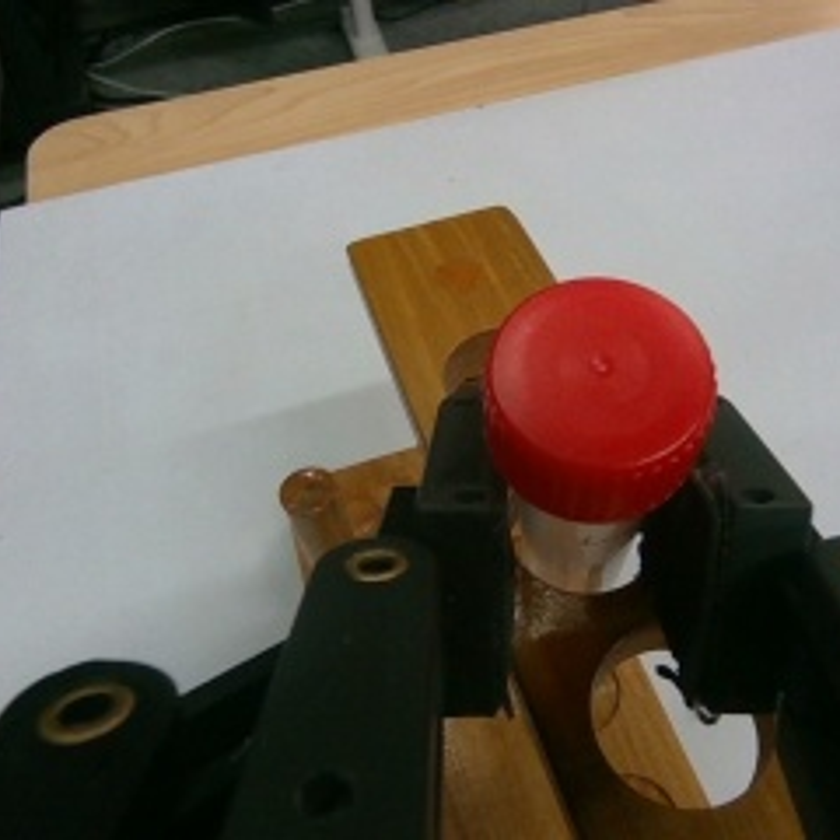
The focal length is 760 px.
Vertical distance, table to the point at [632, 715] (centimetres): 1.5
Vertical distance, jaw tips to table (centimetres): 8.8
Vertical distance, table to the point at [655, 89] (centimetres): 0.0
